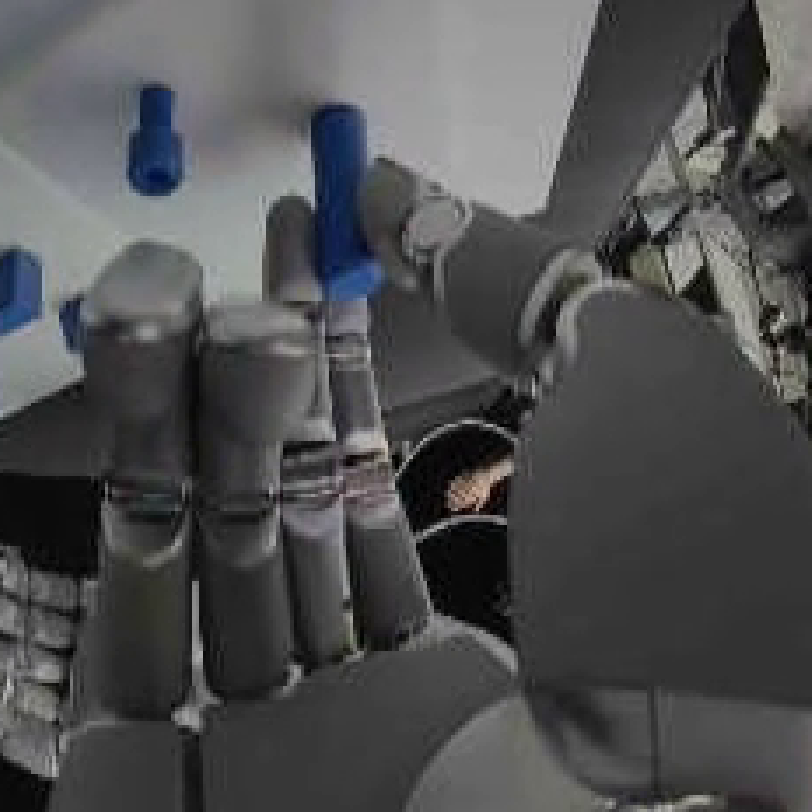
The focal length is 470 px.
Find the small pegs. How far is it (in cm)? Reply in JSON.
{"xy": [155, 138], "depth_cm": 8.6}
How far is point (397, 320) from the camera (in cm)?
31.4
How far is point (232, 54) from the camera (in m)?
0.093
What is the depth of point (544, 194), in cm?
20.9
